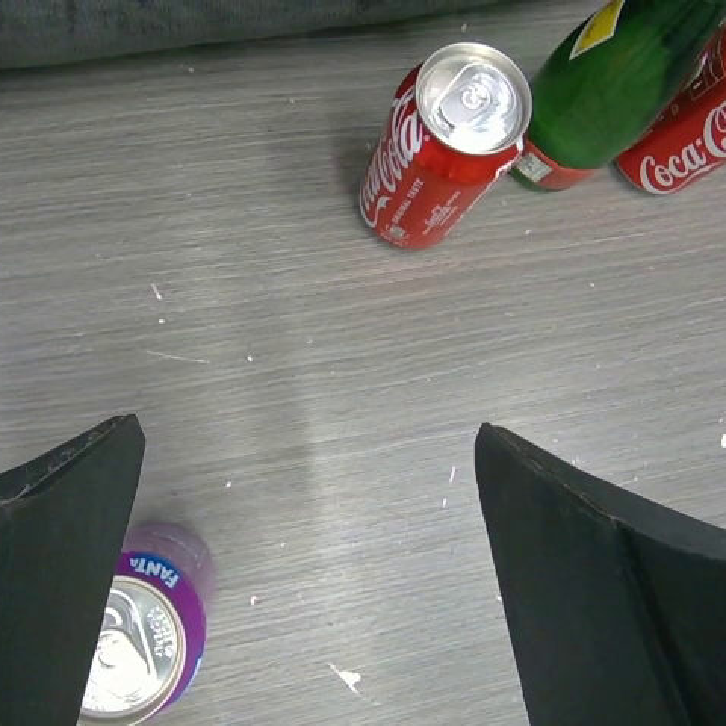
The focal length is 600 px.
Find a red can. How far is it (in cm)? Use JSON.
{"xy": [459, 120], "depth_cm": 25.7}
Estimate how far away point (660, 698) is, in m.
0.07
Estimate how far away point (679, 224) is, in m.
0.39
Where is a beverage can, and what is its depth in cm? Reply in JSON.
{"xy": [145, 661], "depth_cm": 21.3}
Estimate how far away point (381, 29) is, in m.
0.39
